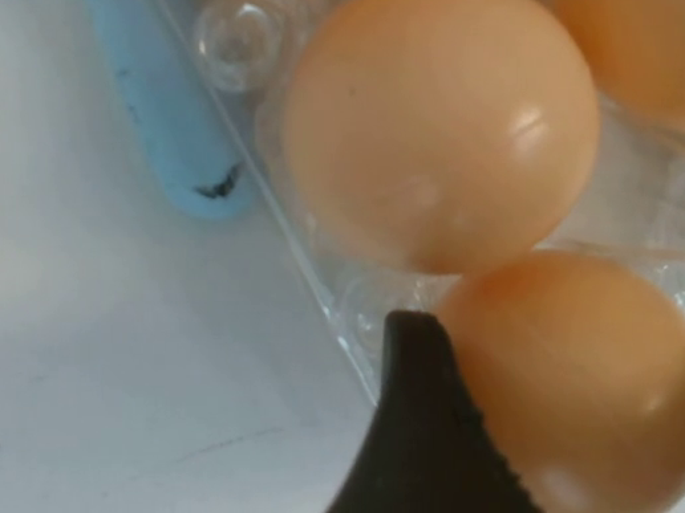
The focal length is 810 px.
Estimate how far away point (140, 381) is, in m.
0.177
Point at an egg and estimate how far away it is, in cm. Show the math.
Location: (441, 114)
Edge pixels: (283, 123), (598, 123)
Size in pixels = 598 - 283 = 315 px
True size: about 4.3 cm
Depth = focal length * true size / size in pixels = 810 * 4.3 / 315 = 11.1 cm
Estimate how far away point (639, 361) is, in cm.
11.0
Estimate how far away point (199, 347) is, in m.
0.176
